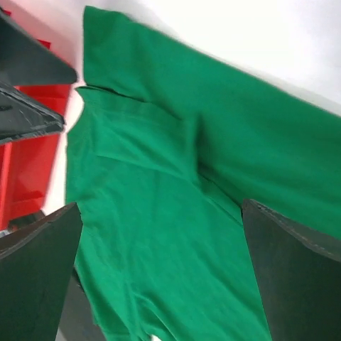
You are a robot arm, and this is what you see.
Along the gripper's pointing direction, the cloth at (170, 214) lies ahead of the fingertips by 2.9 inches.
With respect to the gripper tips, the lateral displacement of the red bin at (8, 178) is 8.7 inches to the left.
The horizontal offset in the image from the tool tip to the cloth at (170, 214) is 0.3 inches to the right.
